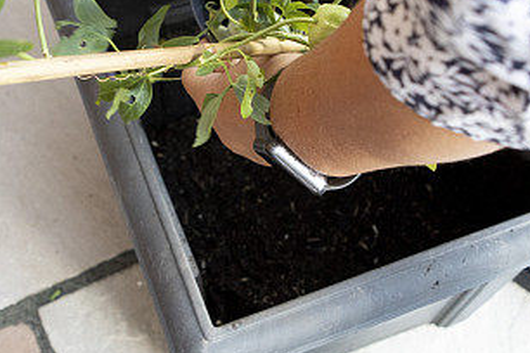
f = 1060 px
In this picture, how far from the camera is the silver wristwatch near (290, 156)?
around 58.3 centimetres
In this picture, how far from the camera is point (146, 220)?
around 67.2 centimetres
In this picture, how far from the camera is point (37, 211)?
around 94.1 centimetres
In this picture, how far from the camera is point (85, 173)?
around 96.2 centimetres
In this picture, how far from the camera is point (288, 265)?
around 77.8 centimetres
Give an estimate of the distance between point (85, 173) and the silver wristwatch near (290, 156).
around 41.5 centimetres
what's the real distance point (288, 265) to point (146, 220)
around 14.9 centimetres
